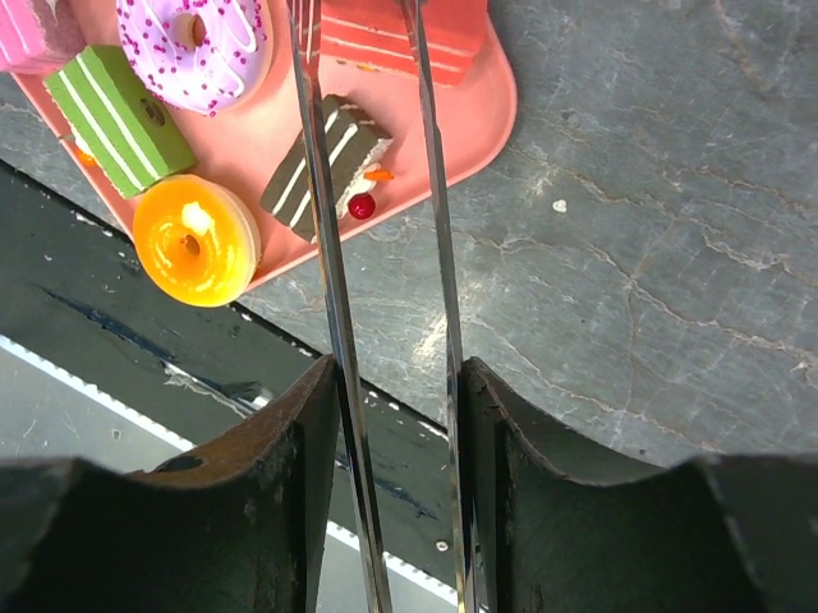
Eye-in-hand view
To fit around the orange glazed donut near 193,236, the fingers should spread 6.8 cm.
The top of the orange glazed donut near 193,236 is 3.6 cm above the table.
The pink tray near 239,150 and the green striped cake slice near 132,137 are 5.0 cm apart.
